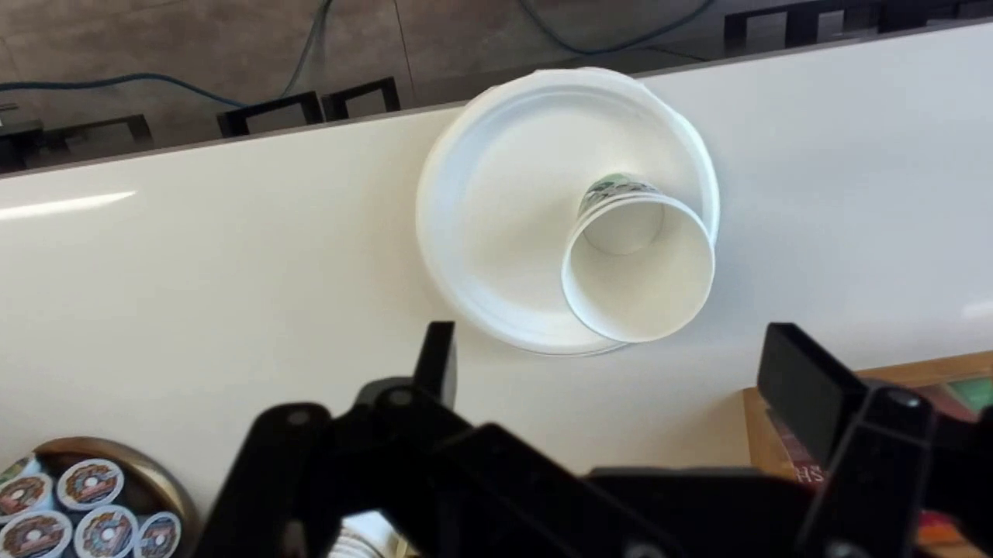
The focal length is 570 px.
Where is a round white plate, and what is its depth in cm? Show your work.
Location: (504, 201)
Opposite edges: (463, 314), (657, 99)
Size in the image = √((657 - 463)² + (314 - 99)²) = 290 px
Actual size ≈ 22.0 cm
Distance = focal length × actual size / size in the image = 570 × 22.0 / 290 = 43.2 cm
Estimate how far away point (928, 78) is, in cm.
37.8
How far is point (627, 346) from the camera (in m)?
0.483
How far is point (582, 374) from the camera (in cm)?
49.7
